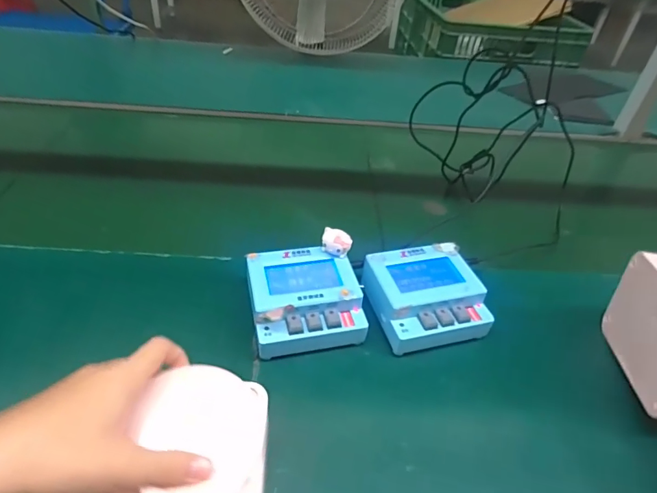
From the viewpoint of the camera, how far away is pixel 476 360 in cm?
47.4

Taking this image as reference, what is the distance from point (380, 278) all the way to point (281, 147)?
657 millimetres

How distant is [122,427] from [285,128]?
0.797 metres

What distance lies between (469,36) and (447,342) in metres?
1.143

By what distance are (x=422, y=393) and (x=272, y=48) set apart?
103.7 cm

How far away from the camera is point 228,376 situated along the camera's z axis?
0.324m

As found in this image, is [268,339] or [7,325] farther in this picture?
[7,325]

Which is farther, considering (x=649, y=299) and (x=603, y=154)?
(x=603, y=154)

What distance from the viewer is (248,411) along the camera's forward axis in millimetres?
307

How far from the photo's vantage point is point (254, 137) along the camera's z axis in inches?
40.40

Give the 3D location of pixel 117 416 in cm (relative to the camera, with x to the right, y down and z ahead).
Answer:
(-13.0, 10.5, 26.3)

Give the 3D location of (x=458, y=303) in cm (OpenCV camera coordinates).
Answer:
(12.5, 5.5, 41.6)

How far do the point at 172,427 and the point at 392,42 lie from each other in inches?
76.74

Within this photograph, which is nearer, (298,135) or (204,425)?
(204,425)

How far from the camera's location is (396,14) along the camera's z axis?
182.4 centimetres

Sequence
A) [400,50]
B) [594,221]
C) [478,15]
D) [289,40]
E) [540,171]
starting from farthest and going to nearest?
[400,50], [478,15], [289,40], [594,221], [540,171]

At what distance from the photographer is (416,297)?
40.3 cm

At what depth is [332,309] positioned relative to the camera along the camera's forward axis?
398mm

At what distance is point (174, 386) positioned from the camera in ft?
1.025

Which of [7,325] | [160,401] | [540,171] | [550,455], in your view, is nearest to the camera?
[160,401]

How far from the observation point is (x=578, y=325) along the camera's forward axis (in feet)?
1.706

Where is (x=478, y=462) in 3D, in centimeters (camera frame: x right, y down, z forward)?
(11.8, 17.0, 34.1)

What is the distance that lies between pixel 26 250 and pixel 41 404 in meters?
0.272
